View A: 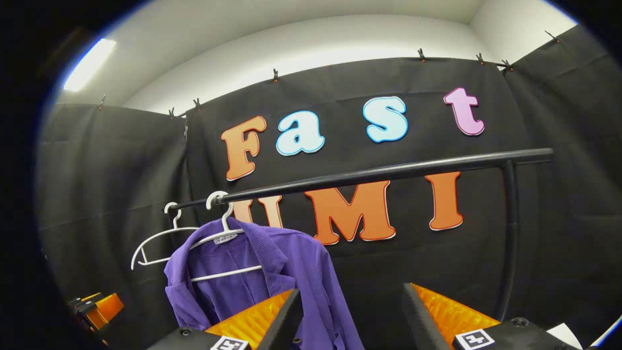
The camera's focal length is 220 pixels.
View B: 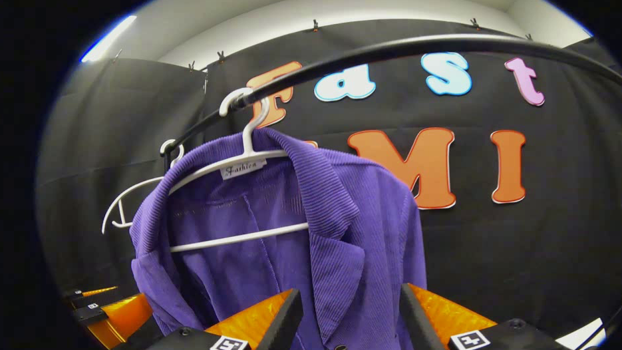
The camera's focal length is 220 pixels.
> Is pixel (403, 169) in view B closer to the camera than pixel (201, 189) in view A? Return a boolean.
true
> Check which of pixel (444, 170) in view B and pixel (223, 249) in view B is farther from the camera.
pixel (444, 170) in view B
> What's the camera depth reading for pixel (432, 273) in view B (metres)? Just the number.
0.63
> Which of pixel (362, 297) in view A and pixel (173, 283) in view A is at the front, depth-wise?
pixel (173, 283) in view A
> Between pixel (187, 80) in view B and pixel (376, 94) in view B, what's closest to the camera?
pixel (376, 94) in view B
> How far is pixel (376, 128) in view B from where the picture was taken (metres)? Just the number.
0.73
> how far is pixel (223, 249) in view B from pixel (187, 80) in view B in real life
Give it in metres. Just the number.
1.17
